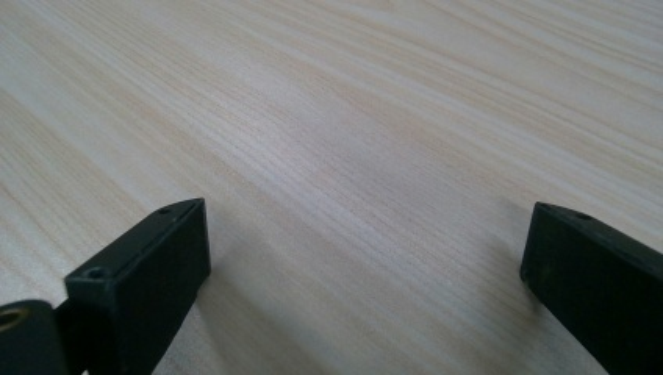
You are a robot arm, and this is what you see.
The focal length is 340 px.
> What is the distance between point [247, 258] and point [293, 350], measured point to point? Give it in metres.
0.03 m.
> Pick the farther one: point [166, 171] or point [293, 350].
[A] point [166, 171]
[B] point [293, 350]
A
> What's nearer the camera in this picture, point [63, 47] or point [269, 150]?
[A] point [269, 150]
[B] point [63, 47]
A
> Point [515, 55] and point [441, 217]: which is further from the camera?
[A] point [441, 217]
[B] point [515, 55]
B
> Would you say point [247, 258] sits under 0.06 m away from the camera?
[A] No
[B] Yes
A
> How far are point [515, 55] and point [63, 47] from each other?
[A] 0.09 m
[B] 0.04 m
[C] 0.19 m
C
